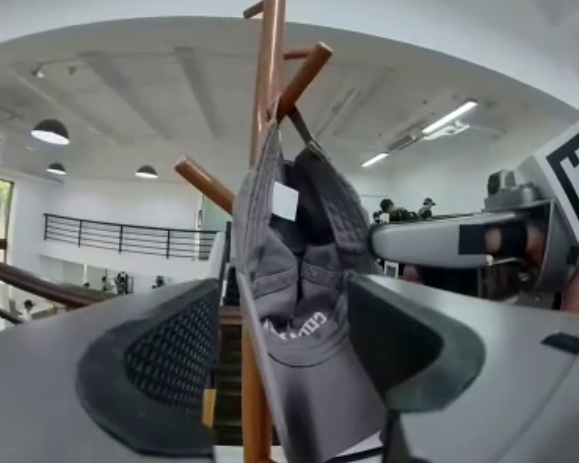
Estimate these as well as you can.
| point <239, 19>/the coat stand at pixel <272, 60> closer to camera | the coat stand at pixel <272, 60> |
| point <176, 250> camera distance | 6.12 m |
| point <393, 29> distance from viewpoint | 0.81 m |
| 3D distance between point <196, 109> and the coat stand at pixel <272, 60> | 4.42 m |
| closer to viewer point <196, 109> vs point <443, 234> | point <443, 234> |
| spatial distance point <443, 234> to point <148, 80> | 4.25 m |
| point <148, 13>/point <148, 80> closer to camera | point <148, 13> |
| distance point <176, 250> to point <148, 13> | 6.13 m |
